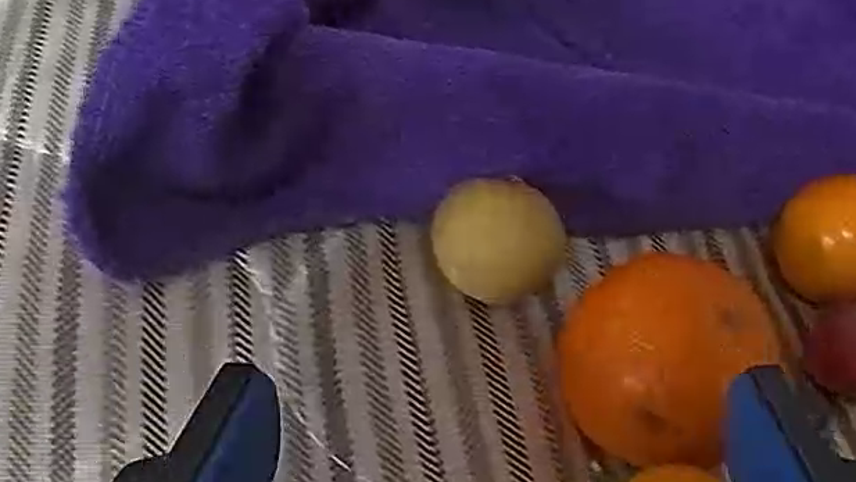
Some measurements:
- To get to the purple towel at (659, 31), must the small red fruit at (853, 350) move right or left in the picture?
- left
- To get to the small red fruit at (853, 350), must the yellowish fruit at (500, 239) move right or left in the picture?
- right
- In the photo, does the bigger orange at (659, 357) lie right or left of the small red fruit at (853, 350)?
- left
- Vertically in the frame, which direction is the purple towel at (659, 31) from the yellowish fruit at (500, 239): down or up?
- up
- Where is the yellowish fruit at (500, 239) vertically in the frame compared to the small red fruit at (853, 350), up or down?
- up
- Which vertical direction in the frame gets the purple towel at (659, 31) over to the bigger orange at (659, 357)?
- down
